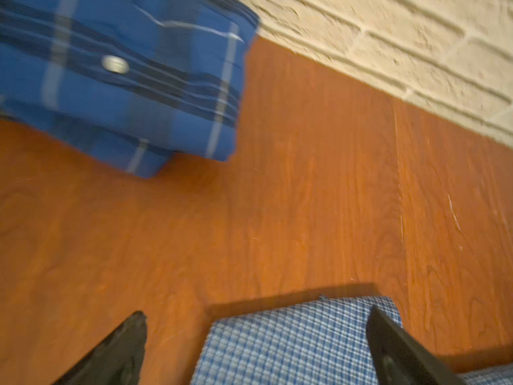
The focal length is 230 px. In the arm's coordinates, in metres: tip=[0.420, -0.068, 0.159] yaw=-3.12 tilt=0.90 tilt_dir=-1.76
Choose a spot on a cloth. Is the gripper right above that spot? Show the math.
Cloth: pixel (33, 38)
Spot straight below the gripper: (217, 306)
Error right in the image ~ -0.151 m
Error up in the image ~ 0.164 m
Image right, in the arm's axes = (cos(yaw), sin(yaw)) = (cos(-3.12), sin(-3.12)) = (-1.000, -0.022)
Image up, in the arm's axes = (-sin(yaw), cos(yaw)) = (0.022, -1.000)
Move = error right * image right + error up * image up = -0.151 * (-1.000, -0.022) + 0.164 * (0.022, -1.000) = (0.155, -0.161) m
Target = tip + move = (0.420, -0.068) + (0.155, -0.161) = (0.575, -0.229) m
Distance to move = sqrt(0.155**2 + (-0.161)**2) = 0.223 m
Lined up (within 0.02 m)? 0.223 >= 0.02, so no
